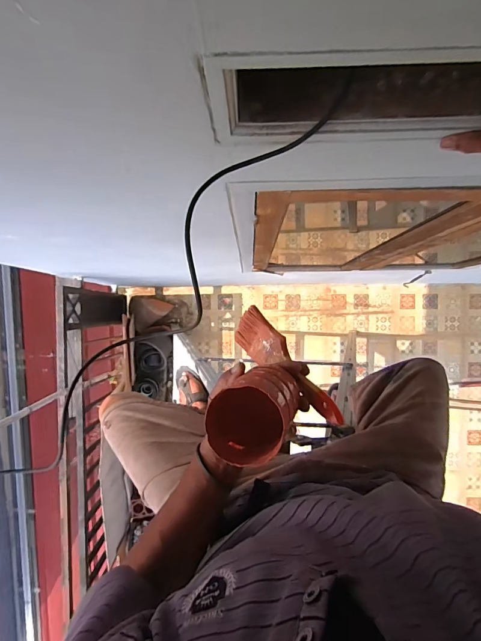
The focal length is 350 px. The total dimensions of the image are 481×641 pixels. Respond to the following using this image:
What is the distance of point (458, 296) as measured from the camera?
251.7 cm

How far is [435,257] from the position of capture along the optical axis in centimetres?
250.1

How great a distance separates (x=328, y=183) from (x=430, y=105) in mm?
230

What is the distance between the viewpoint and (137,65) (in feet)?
3.289

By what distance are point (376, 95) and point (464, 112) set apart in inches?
3.99

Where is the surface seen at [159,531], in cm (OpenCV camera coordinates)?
(-9.9, 25.7, 43.3)

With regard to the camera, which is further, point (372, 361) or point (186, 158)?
point (372, 361)

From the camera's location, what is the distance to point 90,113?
41.27 inches

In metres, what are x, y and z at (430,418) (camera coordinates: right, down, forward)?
(0.351, 0.180, 0.655)

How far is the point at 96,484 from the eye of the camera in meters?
2.007

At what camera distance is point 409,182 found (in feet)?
2.012

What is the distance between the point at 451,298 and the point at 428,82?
248.1cm

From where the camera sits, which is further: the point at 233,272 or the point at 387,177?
the point at 233,272

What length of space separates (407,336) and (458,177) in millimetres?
2173

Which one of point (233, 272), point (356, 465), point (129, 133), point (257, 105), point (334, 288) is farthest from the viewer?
point (334, 288)

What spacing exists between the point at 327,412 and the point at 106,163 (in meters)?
1.089

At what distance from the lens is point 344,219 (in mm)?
2483

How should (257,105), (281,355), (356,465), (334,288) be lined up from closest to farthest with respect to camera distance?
(257,105) < (281,355) < (356,465) < (334,288)

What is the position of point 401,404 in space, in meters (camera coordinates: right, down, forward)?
(0.308, 0.160, 0.677)

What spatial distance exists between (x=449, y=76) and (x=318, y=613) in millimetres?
525

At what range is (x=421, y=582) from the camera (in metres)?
0.235

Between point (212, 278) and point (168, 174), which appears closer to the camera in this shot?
point (168, 174)

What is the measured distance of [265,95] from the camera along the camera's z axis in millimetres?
410
